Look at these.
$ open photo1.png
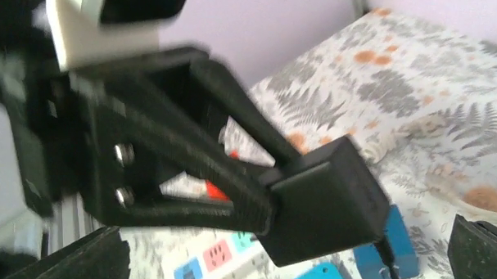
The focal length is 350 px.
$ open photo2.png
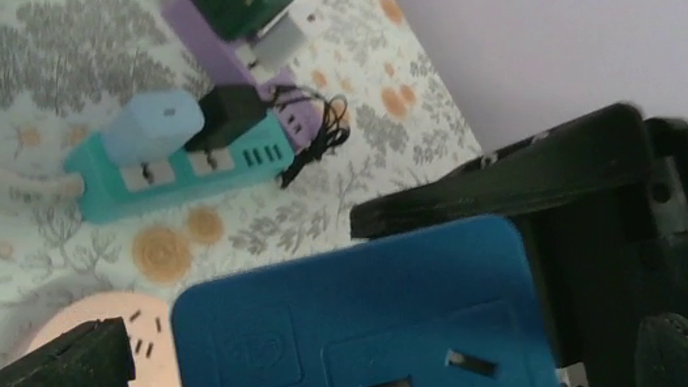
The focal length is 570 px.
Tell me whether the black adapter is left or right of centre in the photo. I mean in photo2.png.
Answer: left
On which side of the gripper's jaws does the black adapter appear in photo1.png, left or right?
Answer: right
